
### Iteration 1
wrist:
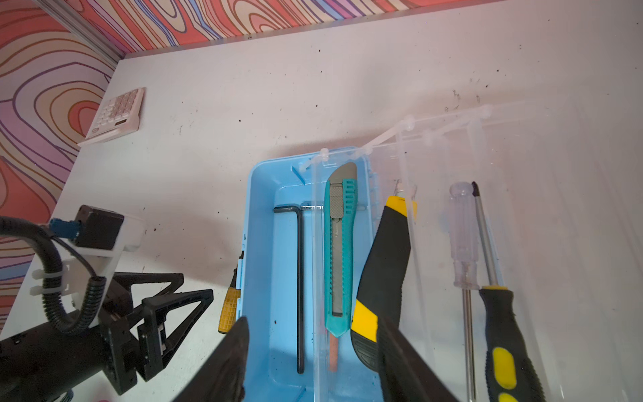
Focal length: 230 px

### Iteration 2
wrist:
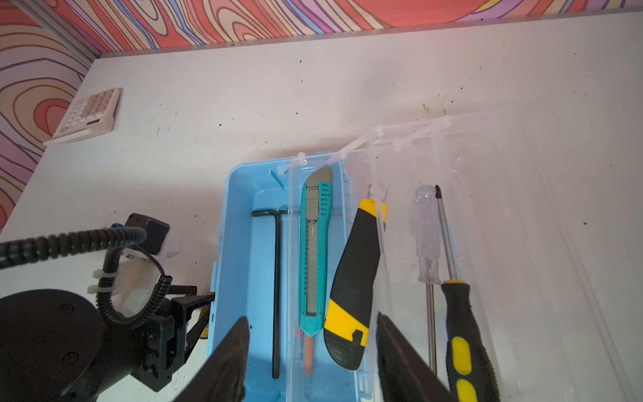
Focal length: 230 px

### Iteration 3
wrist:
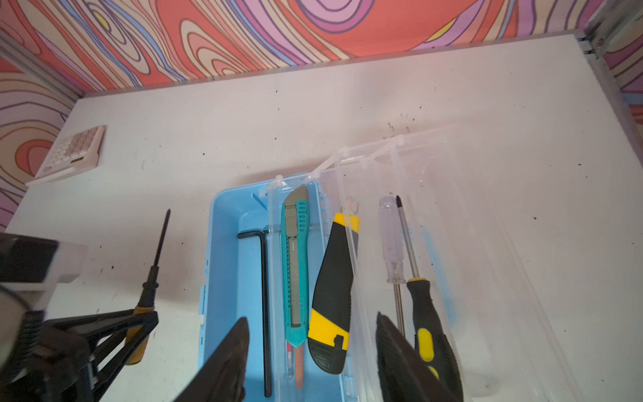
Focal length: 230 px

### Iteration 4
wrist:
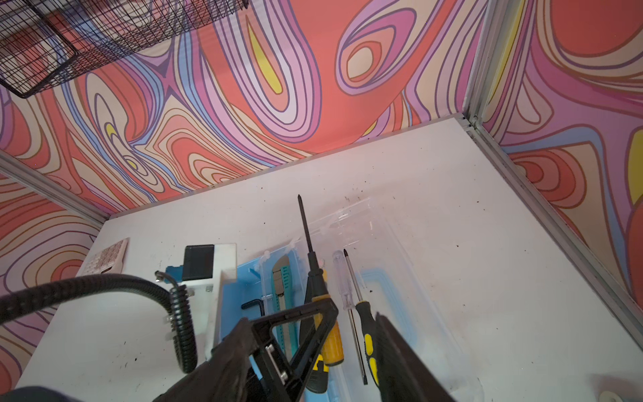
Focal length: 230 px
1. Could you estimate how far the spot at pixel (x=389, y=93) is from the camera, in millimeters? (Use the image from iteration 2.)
Approximately 370 mm
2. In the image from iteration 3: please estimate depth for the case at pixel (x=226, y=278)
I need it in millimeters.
Approximately 312 mm
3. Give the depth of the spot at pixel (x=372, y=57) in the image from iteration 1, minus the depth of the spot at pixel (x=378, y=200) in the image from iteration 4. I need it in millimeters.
-114 mm
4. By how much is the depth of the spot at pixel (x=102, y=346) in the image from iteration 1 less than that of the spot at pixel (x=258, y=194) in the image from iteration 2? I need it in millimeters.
159 mm
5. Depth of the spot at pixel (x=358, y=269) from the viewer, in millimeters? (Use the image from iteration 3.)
Approximately 230 mm
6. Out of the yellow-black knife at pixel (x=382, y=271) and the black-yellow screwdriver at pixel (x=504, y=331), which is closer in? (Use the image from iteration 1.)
The black-yellow screwdriver
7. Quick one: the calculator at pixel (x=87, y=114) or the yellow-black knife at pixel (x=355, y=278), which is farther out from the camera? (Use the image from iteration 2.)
The calculator
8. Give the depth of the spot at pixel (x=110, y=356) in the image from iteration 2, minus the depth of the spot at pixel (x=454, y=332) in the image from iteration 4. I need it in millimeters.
-143 mm
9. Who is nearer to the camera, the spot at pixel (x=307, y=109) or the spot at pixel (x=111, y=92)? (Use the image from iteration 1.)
The spot at pixel (x=307, y=109)
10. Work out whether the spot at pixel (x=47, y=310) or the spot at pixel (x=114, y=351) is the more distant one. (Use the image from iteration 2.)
The spot at pixel (x=114, y=351)
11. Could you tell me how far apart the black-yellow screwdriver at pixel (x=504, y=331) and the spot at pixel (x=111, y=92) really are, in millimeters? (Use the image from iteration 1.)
Approximately 853 mm
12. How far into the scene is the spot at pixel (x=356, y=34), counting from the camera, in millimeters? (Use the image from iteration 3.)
Approximately 449 mm
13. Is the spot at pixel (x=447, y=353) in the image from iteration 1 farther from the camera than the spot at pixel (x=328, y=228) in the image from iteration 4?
No
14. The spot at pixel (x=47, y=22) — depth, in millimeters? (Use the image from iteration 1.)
Approximately 531 mm
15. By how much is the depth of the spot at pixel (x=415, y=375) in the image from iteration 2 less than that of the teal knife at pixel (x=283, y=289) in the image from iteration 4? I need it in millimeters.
288 mm
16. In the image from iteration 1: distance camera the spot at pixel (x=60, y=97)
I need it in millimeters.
Approximately 563 mm
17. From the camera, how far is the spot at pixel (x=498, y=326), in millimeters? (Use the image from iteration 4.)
Approximately 320 mm
